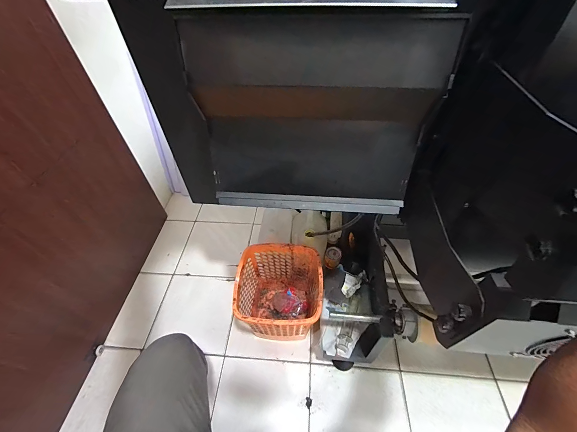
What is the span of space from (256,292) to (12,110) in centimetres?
84.8

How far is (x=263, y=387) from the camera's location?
85.3 centimetres

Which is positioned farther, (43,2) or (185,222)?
(185,222)

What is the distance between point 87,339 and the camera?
1084 mm

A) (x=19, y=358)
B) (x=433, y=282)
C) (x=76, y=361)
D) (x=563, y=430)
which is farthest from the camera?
(x=76, y=361)

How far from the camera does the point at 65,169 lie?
78.7 centimetres

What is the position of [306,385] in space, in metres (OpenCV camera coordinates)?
(0.058, 0.557, 0.853)

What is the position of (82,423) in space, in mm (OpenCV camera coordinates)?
(-642, 646, 810)

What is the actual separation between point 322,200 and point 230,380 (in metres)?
0.74

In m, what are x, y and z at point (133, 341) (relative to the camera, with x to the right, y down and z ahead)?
(-0.573, 0.465, 0.962)

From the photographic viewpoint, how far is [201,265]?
1.17 m

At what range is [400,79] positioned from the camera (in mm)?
351

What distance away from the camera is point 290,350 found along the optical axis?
0.92 m

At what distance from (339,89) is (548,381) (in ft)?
1.27

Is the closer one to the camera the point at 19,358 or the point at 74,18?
the point at 74,18

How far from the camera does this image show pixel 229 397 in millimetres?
836

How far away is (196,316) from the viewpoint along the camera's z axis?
1.01 m

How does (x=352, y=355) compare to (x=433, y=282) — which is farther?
(x=352, y=355)

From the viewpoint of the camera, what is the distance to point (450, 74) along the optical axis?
33.1 cm

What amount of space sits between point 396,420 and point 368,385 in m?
0.11

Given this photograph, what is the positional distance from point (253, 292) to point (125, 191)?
0.66 meters

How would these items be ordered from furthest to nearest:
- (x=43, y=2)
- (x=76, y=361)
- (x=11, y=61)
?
(x=76, y=361) → (x=43, y=2) → (x=11, y=61)

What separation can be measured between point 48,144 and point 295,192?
2.394 feet
